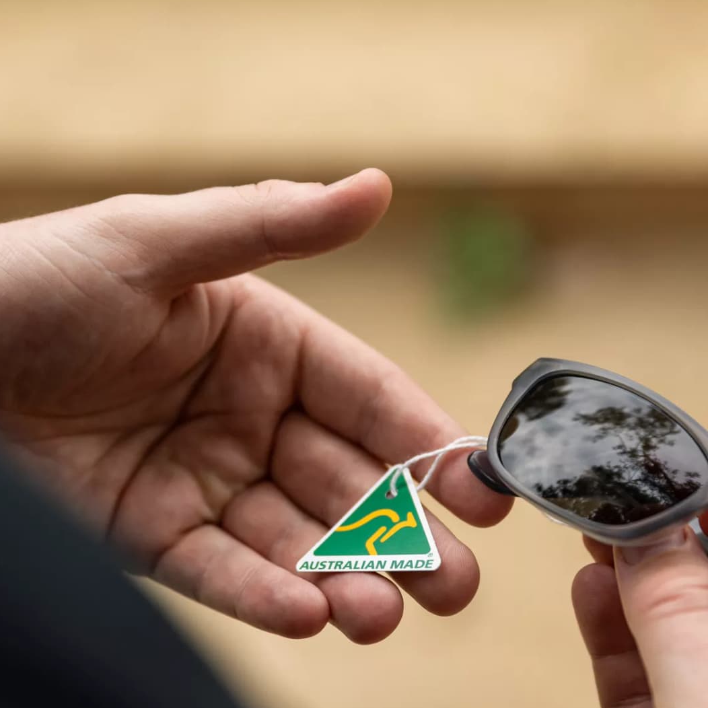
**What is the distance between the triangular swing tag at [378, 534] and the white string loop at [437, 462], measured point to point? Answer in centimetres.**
2.5 cm or so.

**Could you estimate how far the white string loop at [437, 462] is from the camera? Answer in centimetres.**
Close to 34.1 cm.

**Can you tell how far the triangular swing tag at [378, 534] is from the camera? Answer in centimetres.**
Somewhere near 33.4 cm.

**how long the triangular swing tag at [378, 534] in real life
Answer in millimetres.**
Around 35 mm long.

